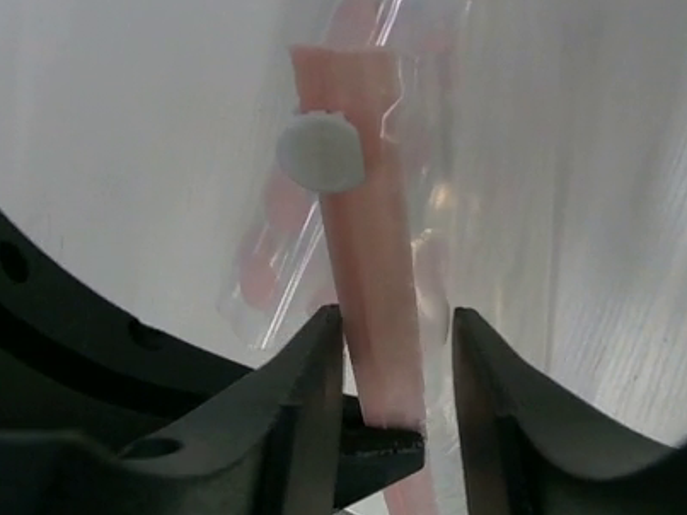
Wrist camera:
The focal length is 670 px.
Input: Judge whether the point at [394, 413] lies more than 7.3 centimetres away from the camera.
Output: yes
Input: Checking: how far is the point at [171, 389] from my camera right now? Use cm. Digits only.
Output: 13.8
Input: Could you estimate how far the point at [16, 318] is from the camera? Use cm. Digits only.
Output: 11.2
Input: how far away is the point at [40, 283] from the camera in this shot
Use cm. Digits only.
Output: 12.2
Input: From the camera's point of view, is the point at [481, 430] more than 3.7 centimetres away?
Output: yes
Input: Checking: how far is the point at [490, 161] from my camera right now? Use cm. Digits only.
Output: 28.4
